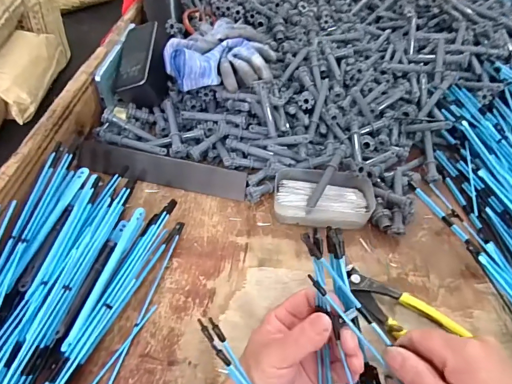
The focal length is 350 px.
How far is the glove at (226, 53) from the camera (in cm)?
52.2
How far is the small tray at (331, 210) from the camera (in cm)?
43.5
